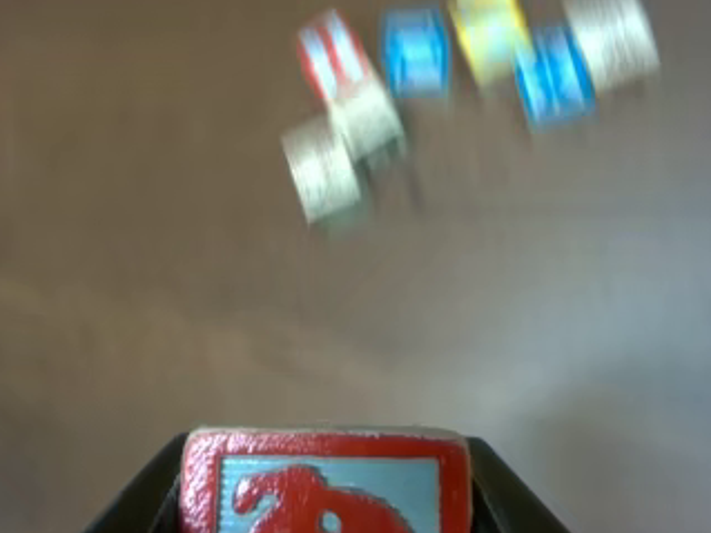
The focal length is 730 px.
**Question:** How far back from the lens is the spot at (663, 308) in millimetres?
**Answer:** approximately 325 millimeters

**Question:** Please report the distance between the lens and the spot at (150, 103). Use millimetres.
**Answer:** approximately 436 millimeters

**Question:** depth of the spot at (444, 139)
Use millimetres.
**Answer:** approximately 373 millimeters

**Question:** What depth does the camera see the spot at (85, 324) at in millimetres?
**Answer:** approximately 416 millimeters

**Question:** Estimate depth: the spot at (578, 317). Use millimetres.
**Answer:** approximately 335 millimeters

